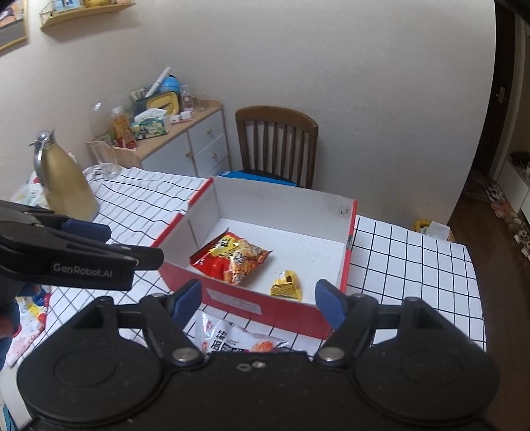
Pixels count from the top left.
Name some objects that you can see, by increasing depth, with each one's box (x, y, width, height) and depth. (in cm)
1. white snack packet: [195, 312, 92, 41], 31.2 cm
2. small gold snack packet: [270, 270, 32, 32], 36.8 cm
3. red snack bag: [191, 231, 80, 53], 39.3 cm
4. red cardboard box: [153, 177, 204, 162], 47.9 cm
5. gold thermal jug: [31, 130, 68, 91], 49.6 cm
6. clear drinking glass: [91, 141, 31, 39], 72.5 cm
7. tissue pack: [131, 109, 40, 32], 87.3 cm
8. white wooden cabinet: [115, 100, 116, 77], 107.4 cm
9. yellow plastic container: [412, 219, 43, 23], 110.2 cm
10. clear drinking glass: [196, 94, 11, 18], 113.3 cm
11. brown wooden chair: [236, 106, 82, 83], 116.8 cm

